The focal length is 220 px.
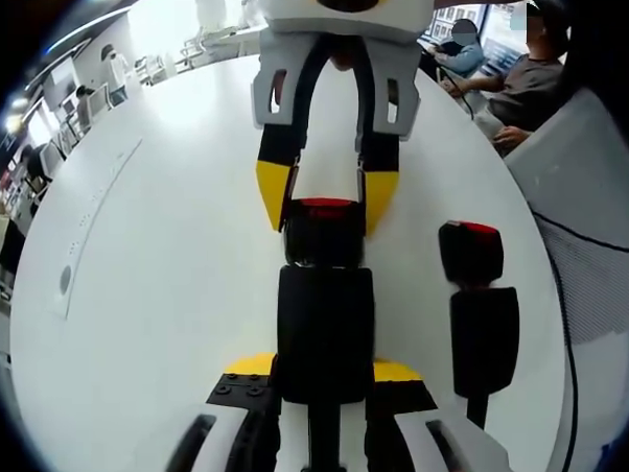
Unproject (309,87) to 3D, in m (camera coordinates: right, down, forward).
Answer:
(-0.003, -0.092, 0.113)

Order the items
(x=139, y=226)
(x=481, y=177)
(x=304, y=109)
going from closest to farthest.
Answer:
(x=304, y=109), (x=139, y=226), (x=481, y=177)

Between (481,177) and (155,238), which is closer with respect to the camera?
(155,238)

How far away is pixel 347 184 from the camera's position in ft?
0.61

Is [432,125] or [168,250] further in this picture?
[432,125]

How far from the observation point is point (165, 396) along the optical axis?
9.6 centimetres

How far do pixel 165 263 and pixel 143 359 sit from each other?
79 mm

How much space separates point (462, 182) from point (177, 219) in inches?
11.26

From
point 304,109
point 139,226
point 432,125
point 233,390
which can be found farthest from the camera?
point 432,125

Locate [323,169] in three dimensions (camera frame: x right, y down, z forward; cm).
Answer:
(0.8, -6.0, 19.3)

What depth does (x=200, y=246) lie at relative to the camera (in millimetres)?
154

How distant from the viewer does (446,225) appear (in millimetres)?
147

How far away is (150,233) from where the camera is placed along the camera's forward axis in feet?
0.52

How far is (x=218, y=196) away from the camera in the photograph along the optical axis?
0.583ft

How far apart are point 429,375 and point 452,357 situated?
0.073 ft

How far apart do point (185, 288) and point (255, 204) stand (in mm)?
86

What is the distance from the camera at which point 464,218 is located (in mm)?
172

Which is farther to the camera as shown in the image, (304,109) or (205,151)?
(205,151)

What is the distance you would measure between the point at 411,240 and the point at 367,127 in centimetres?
9.2

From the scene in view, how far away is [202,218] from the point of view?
0.17m

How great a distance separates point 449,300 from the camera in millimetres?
135

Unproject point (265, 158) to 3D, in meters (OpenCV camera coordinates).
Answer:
(-0.029, -0.047, 0.125)

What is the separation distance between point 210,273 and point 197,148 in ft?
0.52
